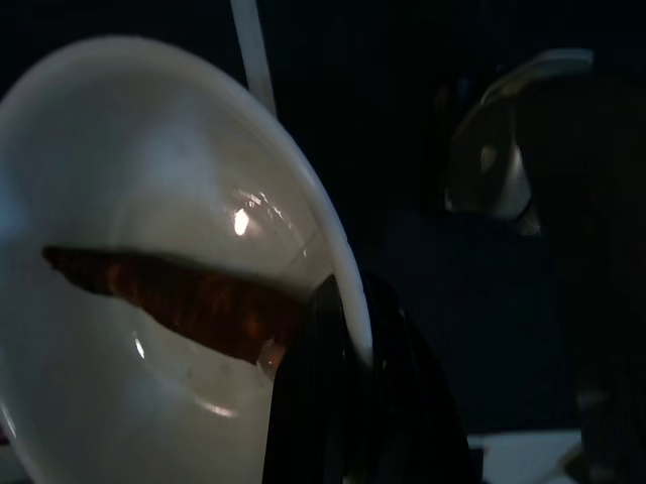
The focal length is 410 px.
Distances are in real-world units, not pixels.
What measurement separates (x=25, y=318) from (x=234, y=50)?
1.398ft

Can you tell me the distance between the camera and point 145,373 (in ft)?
0.496

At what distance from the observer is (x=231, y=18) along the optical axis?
1.542 ft

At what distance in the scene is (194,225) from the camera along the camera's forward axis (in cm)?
12.8

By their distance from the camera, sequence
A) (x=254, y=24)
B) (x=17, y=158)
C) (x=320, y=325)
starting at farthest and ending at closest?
(x=254, y=24) > (x=17, y=158) > (x=320, y=325)

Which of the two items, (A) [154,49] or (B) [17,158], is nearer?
(A) [154,49]

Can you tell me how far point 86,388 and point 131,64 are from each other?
0.380 ft

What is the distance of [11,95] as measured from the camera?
101 millimetres

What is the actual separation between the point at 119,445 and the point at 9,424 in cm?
3.3

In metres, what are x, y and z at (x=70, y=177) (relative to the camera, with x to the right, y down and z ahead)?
(-0.077, -0.019, 0.123)

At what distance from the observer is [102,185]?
126mm

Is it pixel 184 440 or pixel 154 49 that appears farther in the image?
pixel 184 440

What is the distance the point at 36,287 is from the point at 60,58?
8.4cm

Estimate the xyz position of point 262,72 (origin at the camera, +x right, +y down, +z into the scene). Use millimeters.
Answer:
(-76, -199, 485)

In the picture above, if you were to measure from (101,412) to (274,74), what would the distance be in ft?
1.399

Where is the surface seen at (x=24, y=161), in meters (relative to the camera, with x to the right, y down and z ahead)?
(-0.086, -0.022, 0.116)

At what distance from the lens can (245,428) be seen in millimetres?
142

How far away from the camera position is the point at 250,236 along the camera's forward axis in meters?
0.125

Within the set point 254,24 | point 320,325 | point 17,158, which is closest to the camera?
point 320,325

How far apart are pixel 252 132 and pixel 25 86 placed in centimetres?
6.3

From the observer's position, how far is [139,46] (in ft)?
0.262

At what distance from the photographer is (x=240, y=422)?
0.468 feet

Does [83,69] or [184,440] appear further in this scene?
[184,440]
